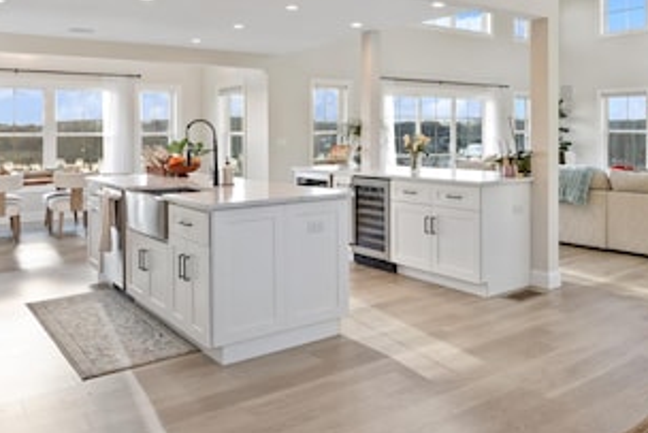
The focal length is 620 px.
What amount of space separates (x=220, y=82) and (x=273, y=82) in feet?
4.95

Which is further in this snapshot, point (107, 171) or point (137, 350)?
point (107, 171)

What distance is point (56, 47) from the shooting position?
7.15 meters

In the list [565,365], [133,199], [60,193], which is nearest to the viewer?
[565,365]

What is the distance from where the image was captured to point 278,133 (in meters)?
9.02

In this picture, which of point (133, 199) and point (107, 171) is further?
point (107, 171)

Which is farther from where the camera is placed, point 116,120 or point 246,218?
point 116,120

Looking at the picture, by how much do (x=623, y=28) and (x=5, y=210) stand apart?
9.64 meters

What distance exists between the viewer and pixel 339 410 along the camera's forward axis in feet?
9.54

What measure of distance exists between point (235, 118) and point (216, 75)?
0.81 meters

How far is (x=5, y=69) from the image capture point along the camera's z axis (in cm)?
860

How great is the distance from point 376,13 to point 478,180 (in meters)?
1.96

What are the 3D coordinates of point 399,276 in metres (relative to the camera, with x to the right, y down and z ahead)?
(0.68, 0.50, 5.46)

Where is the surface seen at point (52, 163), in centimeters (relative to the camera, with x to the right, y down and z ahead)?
(-389, -82, 925)

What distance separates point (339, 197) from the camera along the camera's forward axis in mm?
3864

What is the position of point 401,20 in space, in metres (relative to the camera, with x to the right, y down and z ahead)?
(0.77, -1.92, 5.82)

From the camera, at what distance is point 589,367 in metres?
3.32

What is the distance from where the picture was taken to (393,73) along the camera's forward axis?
32.4 ft

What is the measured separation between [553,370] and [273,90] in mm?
6457

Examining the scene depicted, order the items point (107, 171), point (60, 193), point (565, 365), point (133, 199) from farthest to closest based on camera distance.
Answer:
point (107, 171), point (60, 193), point (133, 199), point (565, 365)

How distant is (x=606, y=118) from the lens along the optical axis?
10.4m

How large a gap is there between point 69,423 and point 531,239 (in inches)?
140

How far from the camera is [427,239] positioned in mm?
5079
